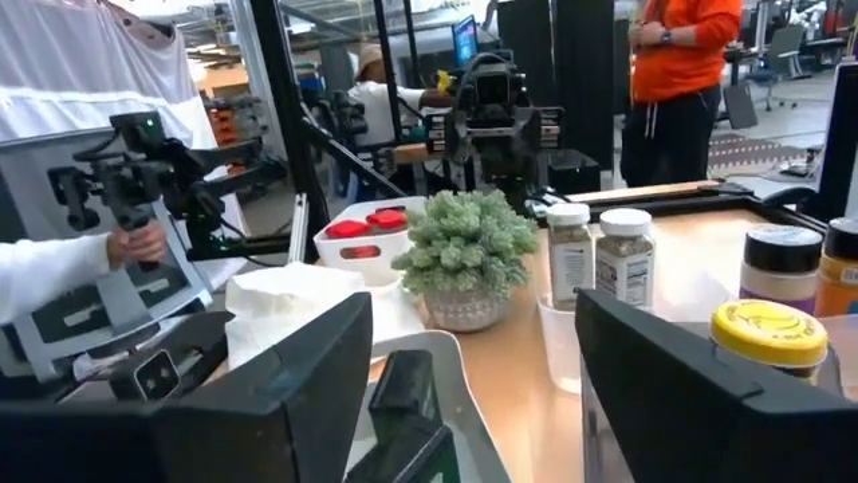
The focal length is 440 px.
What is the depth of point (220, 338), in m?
0.506
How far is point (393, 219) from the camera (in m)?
0.653
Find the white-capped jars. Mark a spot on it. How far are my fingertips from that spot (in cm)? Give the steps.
Where the fingertips would meet: at (468, 316), depth ~ 10.9 cm
White-capped jars: at (599, 255), depth ~ 43.3 cm
Ahead = object depth - fingertip depth = 43.3 - 10.9 = 32.4 cm
Right of the fingertips ~ 16.2 cm
Down from the fingertips ~ -0.5 cm
Distance = sqrt(ahead**2 + right**2 + down**2) = sqrt(32.4**2 + 16.2**2 + (-0.5)**2) = 36.2 cm
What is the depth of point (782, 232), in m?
0.340
